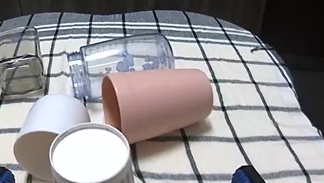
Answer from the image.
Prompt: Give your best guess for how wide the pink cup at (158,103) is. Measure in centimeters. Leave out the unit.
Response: 6.5

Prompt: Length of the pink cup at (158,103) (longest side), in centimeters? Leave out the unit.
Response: 11.9

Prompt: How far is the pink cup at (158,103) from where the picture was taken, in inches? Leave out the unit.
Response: 10.6

